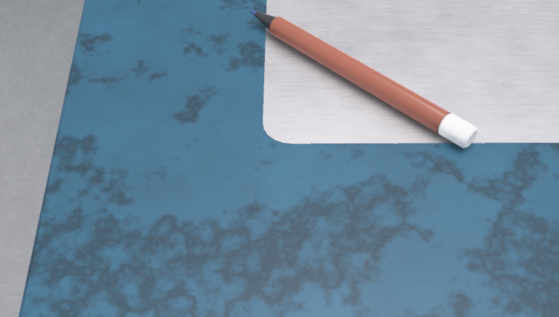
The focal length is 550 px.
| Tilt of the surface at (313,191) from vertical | 90° |
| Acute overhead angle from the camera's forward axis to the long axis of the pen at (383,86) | 44° |
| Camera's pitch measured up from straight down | 42° |
